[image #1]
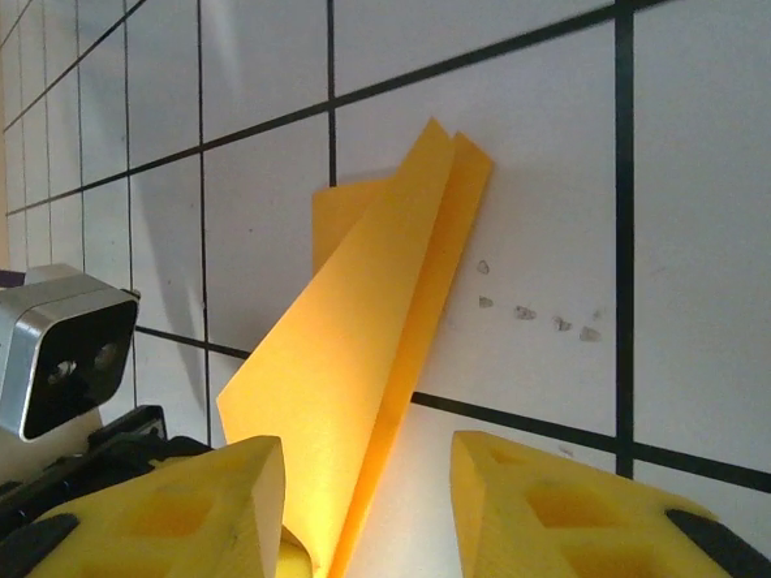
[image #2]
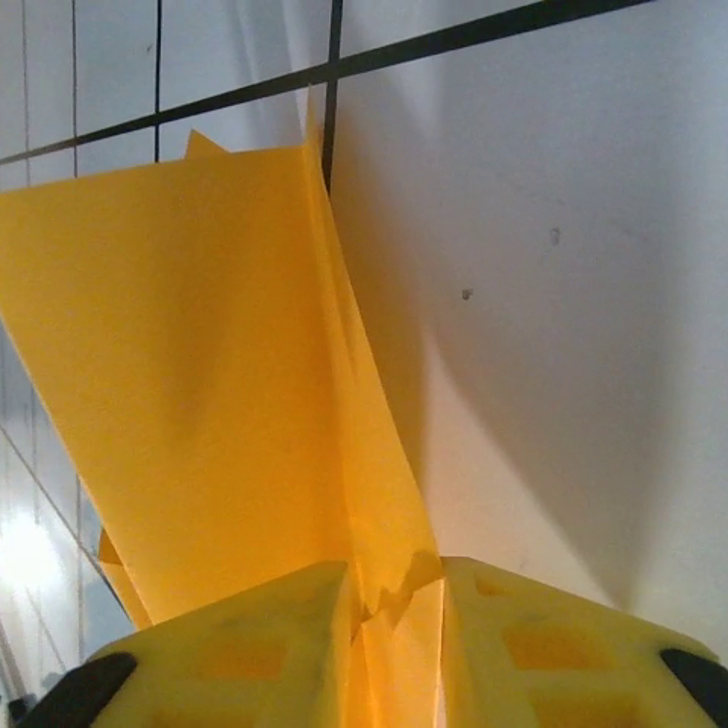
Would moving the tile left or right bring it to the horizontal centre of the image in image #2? right
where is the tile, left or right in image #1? right
